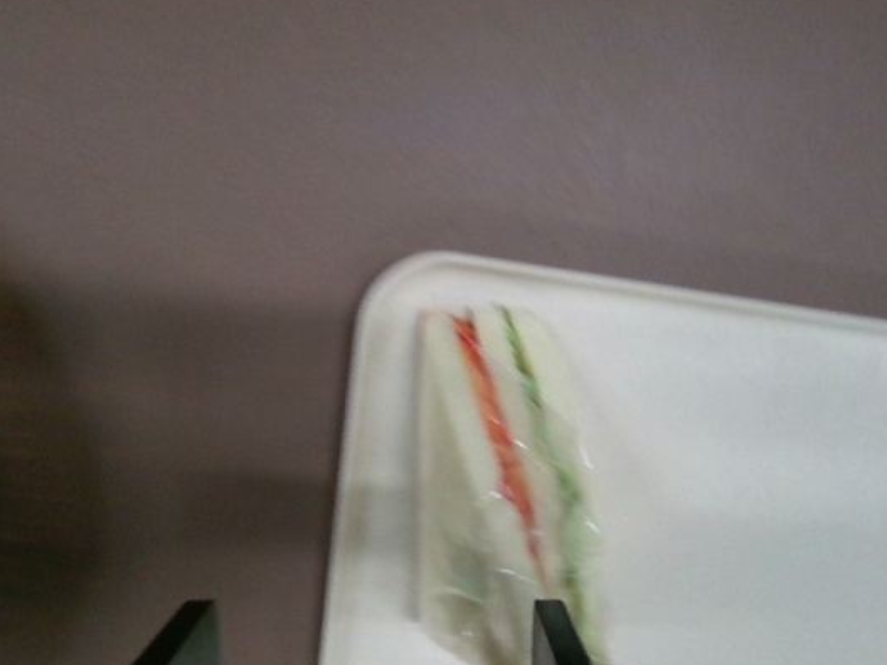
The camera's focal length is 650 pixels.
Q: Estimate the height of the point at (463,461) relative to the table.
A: approx. 4.1 cm
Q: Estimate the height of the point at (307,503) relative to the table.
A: approx. 0.0 cm
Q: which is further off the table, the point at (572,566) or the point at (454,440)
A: the point at (572,566)
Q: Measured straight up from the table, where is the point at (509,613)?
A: approx. 7.1 cm
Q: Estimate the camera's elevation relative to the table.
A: approx. 27.5 cm
